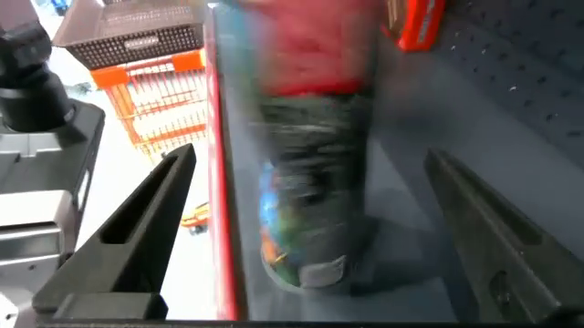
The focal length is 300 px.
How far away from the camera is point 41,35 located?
1.266ft

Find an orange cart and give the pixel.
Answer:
[115,76]
